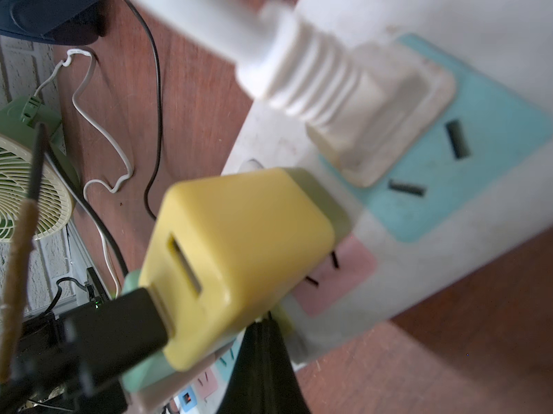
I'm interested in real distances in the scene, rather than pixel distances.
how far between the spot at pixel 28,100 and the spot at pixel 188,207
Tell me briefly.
Roughly 22.5 inches.
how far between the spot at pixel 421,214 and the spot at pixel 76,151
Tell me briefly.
Roughly 20.5 inches.
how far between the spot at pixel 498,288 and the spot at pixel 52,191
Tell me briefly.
Roughly 21.5 inches.
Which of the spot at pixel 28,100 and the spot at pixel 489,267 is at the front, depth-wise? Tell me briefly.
Closer: the spot at pixel 489,267
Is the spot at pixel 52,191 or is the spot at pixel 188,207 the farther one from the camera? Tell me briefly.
The spot at pixel 52,191, by depth.
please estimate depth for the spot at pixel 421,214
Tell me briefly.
It's roughly 2.6 inches from the lens.
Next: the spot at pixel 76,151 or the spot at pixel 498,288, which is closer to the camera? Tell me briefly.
It looks like the spot at pixel 498,288 is nearer.
